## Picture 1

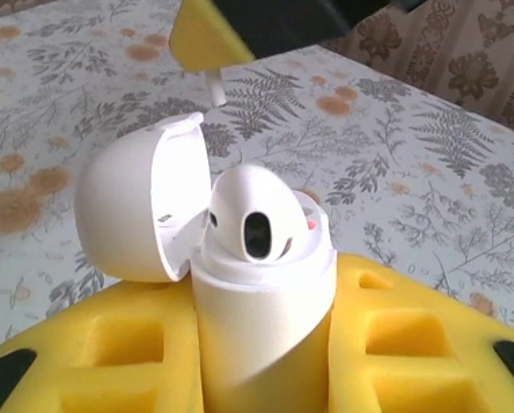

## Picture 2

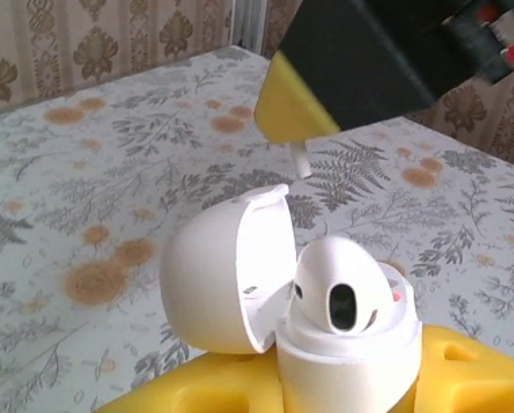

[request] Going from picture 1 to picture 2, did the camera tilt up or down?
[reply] Up
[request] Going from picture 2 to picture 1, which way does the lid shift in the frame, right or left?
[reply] Left
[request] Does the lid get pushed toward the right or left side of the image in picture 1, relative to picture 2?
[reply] Left
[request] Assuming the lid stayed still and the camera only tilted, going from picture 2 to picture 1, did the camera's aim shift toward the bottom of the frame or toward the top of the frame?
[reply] Toward the bottom of the frame
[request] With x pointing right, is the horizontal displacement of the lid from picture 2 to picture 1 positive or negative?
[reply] Negative
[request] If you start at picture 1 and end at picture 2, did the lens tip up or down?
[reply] Up
